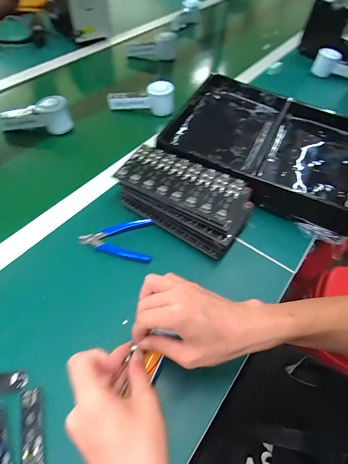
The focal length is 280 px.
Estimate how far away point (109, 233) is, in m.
0.45
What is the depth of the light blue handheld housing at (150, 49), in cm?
89.9
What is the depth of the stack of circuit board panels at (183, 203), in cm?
47.4
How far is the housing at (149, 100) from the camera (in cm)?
68.3
